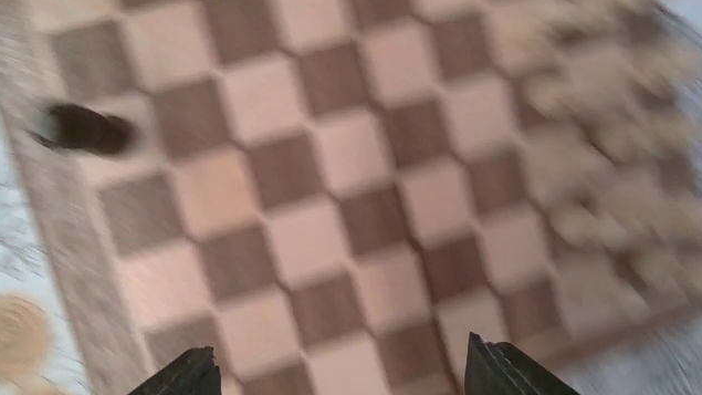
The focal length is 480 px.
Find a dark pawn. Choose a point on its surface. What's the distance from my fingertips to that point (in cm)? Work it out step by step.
Where the fingertips would meet: pixel (353, 373), depth ≈ 9.5 cm
Dark pawn: pixel (73, 128), depth ≈ 13.8 cm
Ahead = object depth − fingertip depth = 13.8 − 9.5 = 4.3 cm
Right of the fingertips ≈ -8.1 cm
Down from the fingertips ≈ -5.6 cm
Distance = √(ahead² + right² + down²) = √(4.3² + (-8.1)² + (-5.6)²) = 10.7 cm
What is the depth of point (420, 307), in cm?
20.8
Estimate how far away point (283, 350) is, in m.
0.200
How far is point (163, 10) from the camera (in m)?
0.186
